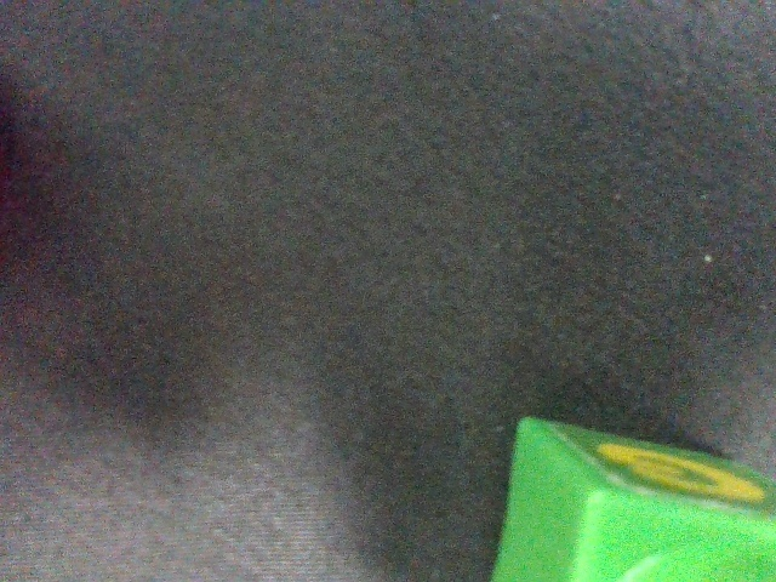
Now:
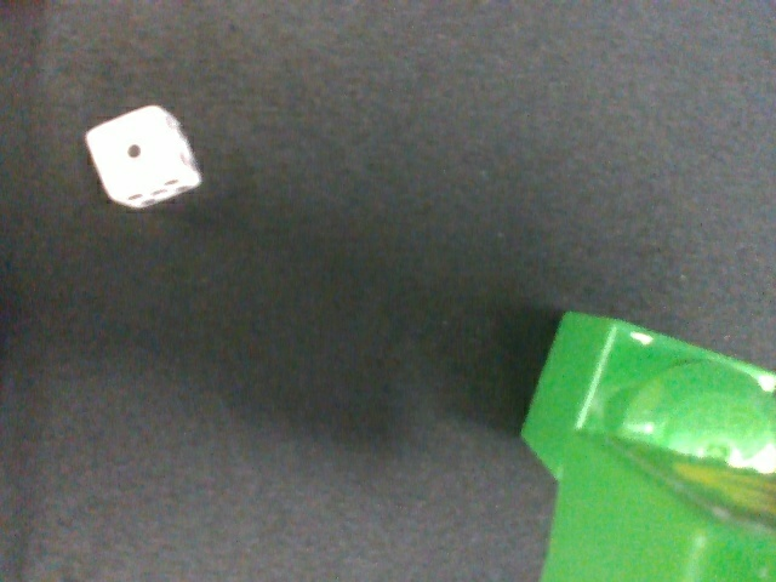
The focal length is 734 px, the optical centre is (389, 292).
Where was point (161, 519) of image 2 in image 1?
out of view
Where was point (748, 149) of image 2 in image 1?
out of view
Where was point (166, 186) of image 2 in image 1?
out of view
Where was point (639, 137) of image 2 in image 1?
out of view
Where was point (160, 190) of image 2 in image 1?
out of view
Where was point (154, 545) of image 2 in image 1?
out of view
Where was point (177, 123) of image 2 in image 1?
out of view
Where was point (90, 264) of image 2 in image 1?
out of view
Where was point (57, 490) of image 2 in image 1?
out of view
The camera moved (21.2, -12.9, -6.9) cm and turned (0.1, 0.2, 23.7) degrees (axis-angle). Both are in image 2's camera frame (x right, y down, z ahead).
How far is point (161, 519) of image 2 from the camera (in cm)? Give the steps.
Same point in image 1: out of view, so can't triangulate
Depth ≈ 17.1 cm
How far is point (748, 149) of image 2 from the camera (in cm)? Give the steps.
Same point in image 1: out of view, so can't triangulate
Depth ≈ 16.9 cm
